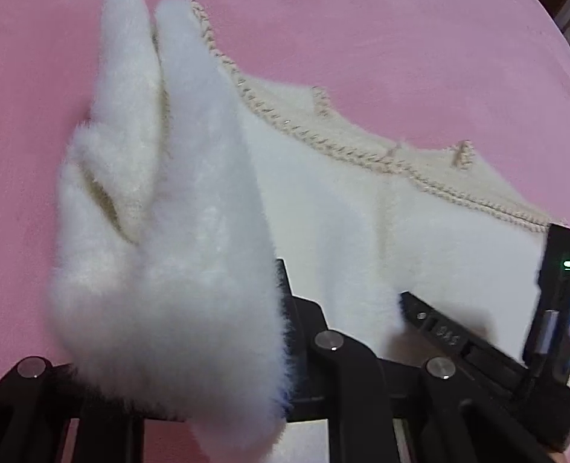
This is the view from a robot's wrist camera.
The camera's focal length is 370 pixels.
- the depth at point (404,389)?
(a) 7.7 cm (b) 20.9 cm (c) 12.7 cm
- a
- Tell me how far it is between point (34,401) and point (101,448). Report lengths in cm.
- 1.9 cm.
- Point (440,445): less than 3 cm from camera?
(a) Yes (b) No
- b
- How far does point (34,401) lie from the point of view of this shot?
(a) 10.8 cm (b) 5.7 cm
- b
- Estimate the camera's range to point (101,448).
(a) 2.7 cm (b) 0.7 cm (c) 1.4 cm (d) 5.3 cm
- d
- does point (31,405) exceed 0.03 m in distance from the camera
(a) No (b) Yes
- b
